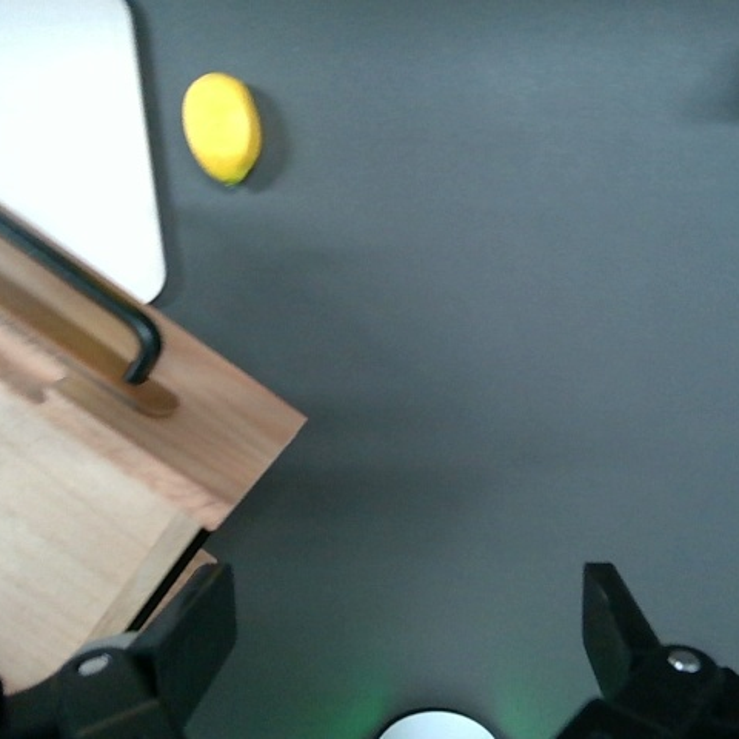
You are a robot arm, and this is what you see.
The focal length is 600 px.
how far r the fingers from the yellow lemon
(Unit: cm) A rough figure will do. Spell it out.
Answer:
forty-three centimetres
